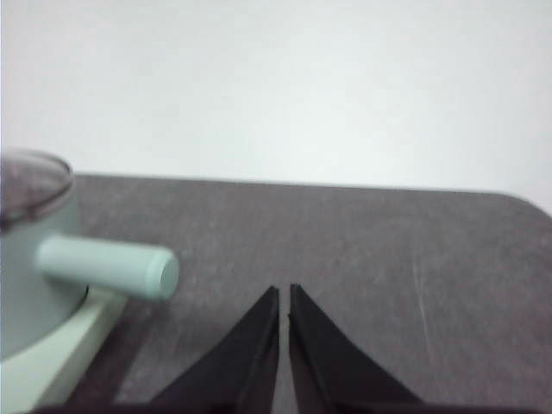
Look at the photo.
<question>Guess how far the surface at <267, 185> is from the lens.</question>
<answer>29.0 inches</answer>
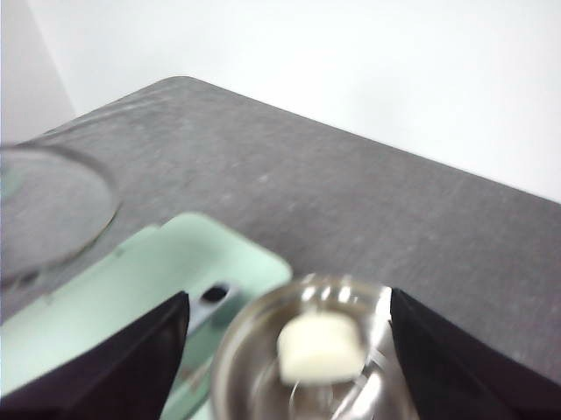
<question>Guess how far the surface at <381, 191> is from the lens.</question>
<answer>23.9 inches</answer>
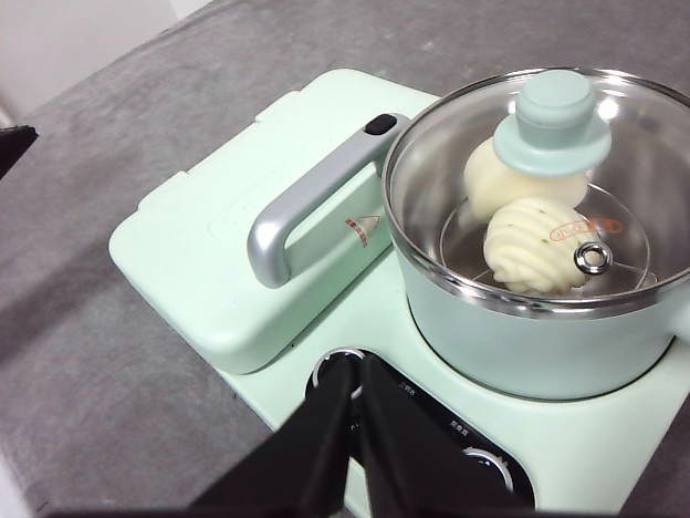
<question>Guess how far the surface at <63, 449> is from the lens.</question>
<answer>14.4 inches</answer>
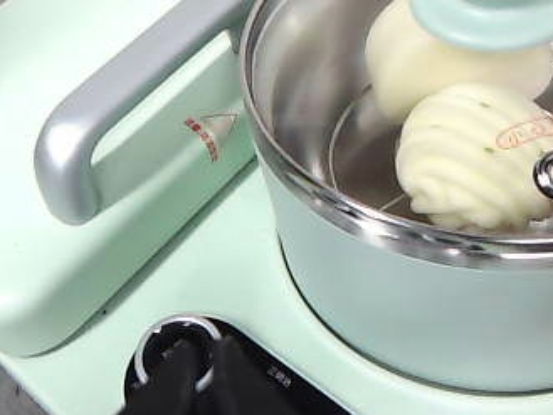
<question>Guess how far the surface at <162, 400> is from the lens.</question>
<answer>3.9 inches</answer>
